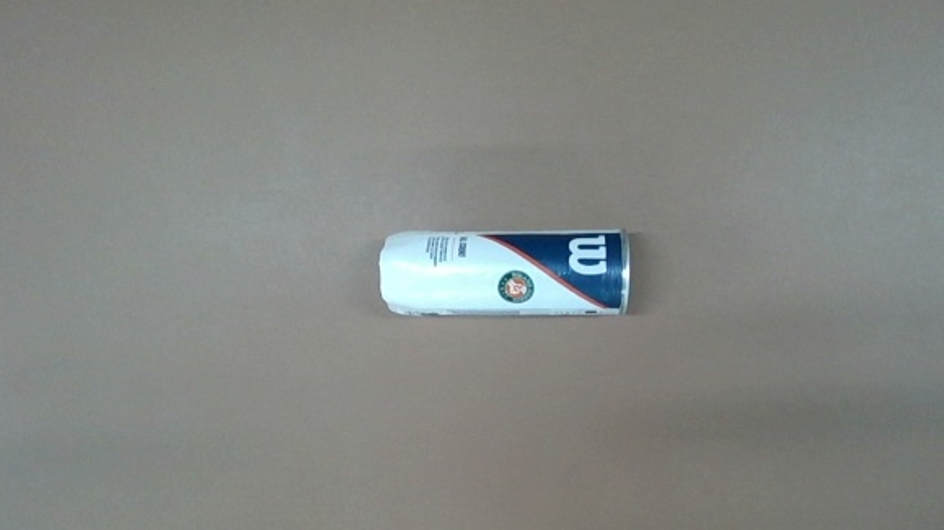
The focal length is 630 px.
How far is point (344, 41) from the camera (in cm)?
57.3
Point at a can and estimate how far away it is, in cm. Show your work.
Location: (436, 273)
Edges: (380, 274), (628, 272)
Apparent span = √((628 - 380)² + (274 - 272)²) = 248 px
Physical span ≈ 20.8 cm
Depth = focal length · physical span / apparent span = 630 · 20.8 / 248 = 52.8 cm
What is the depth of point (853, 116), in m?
0.560
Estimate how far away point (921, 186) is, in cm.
56.6
